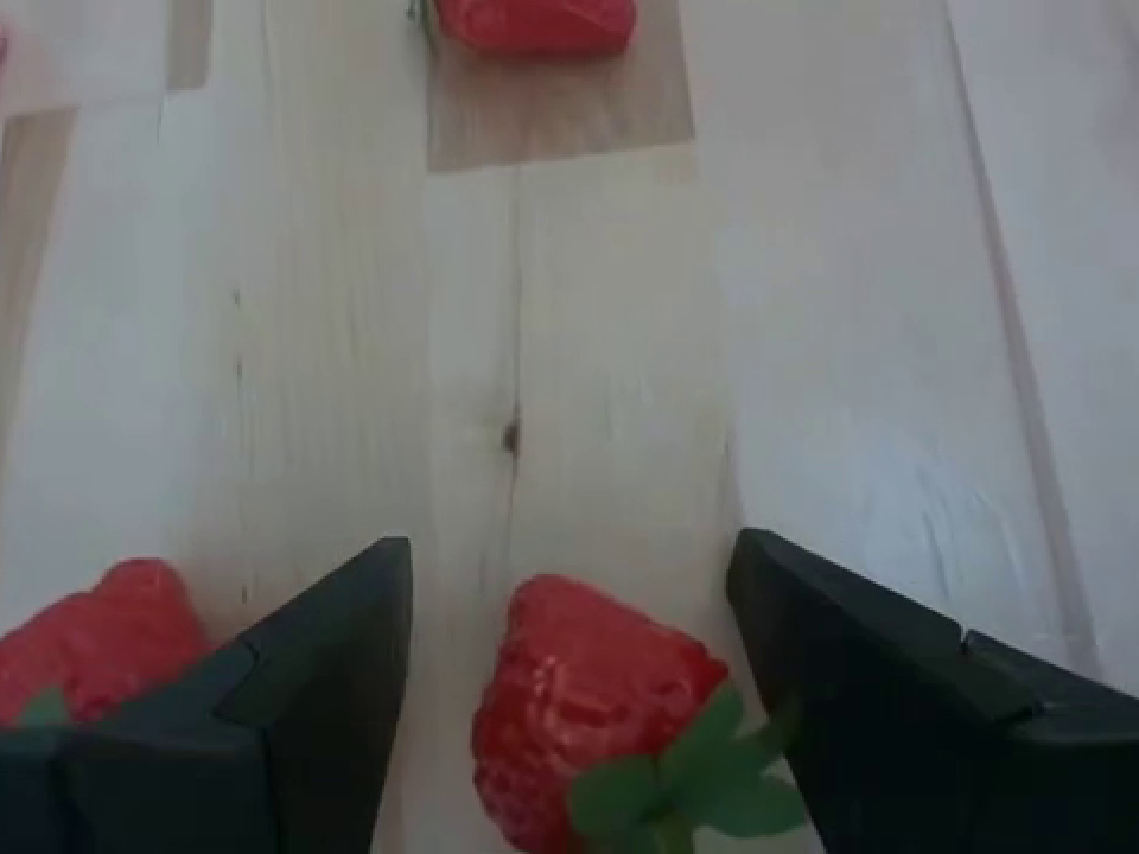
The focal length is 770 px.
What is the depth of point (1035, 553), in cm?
10.6
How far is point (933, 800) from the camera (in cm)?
6.5
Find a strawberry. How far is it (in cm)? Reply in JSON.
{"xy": [620, 762], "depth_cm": 8.5}
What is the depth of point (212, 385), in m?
0.132
